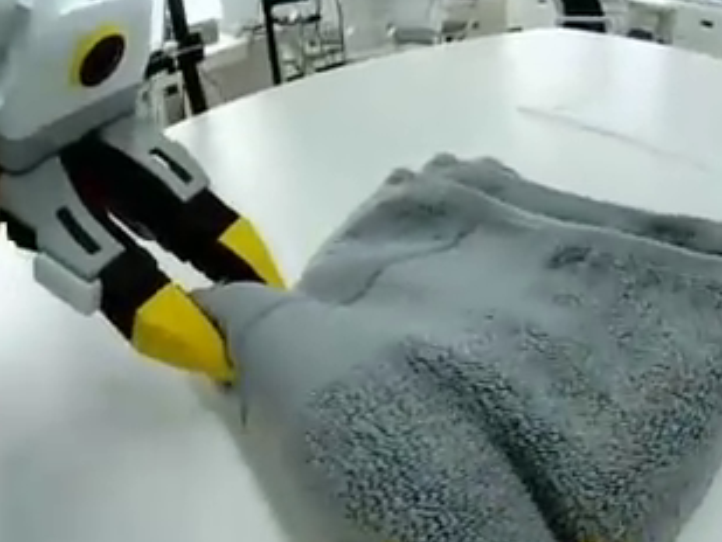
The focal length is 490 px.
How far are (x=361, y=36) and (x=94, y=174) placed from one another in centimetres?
358.6

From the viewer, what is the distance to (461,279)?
16.7cm

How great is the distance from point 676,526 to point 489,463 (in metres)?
0.057

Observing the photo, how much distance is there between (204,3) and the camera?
13.188 feet

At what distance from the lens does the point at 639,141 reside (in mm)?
360

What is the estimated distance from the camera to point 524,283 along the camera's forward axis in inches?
6.26

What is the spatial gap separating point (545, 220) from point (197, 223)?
0.148 metres

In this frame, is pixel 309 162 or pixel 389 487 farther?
pixel 309 162

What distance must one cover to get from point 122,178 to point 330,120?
0.344 metres

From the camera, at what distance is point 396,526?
103 millimetres

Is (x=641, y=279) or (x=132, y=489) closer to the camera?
(x=641, y=279)

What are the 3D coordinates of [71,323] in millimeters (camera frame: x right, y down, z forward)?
(-201, 27, 294)

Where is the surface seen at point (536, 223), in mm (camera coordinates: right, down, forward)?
(68, -20, 186)

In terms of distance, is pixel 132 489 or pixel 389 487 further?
pixel 132 489

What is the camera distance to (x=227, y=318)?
18.2 centimetres

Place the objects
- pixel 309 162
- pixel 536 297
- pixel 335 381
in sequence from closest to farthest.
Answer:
pixel 335 381
pixel 536 297
pixel 309 162

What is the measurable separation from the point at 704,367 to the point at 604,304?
39 mm

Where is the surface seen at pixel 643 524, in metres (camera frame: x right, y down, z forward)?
(0.067, 0.062, 0.094)

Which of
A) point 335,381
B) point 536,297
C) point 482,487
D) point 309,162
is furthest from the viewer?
point 309,162

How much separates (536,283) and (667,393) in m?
0.059

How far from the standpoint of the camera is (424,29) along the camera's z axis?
9.881 feet

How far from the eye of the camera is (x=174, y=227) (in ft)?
0.712

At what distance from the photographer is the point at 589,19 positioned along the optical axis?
2.051m
